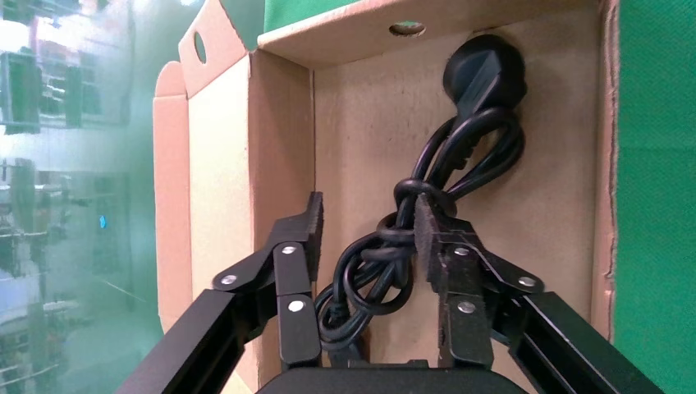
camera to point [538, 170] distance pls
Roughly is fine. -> Its depth is about 18 centimeters.
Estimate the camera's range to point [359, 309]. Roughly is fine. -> Estimated at 20 centimeters.
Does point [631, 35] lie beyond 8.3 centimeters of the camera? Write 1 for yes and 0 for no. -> 1
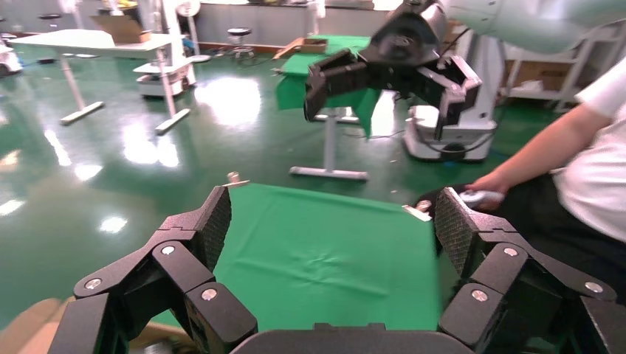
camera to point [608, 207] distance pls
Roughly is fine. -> Its depth is about 56 centimeters.
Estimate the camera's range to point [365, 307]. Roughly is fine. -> Estimated at 63 centimeters.
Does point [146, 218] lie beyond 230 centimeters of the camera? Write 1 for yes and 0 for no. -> 0
